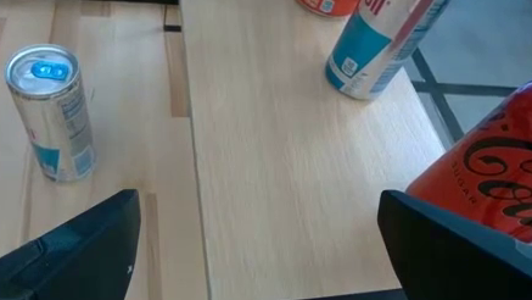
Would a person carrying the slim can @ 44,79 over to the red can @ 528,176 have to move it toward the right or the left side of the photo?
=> Right.
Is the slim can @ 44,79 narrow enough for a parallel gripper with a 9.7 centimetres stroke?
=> Yes.
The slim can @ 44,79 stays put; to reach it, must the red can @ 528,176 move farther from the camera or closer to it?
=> Farther.
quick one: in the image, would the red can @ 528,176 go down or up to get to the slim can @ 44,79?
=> Up.
